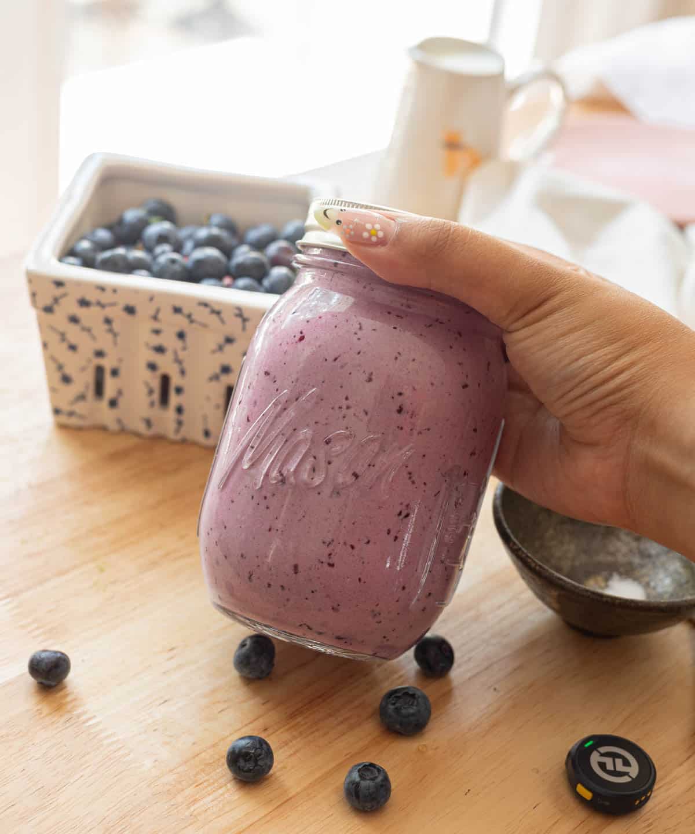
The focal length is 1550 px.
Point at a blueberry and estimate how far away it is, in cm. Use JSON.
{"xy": [405, 710], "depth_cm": 49.1}
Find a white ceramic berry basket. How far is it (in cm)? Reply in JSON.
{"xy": [143, 316], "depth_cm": 58.3}
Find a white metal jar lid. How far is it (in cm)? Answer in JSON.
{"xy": [322, 211], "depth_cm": 47.0}
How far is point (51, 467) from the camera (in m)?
0.582
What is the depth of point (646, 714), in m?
0.512
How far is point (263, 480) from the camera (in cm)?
46.7
